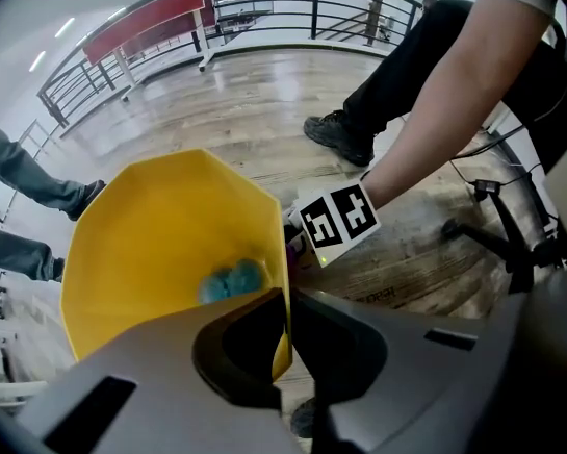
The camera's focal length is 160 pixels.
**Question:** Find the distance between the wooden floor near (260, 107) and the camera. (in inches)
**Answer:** Close to 23.9 inches.

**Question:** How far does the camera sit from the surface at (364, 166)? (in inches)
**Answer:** 18.4 inches.

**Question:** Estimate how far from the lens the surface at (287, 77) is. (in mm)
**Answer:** It's roughly 759 millimetres from the lens.

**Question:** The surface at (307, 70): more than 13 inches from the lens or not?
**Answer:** yes

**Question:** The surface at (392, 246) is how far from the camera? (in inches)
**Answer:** Looks like 14.6 inches.

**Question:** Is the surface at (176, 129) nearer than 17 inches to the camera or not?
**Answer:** no

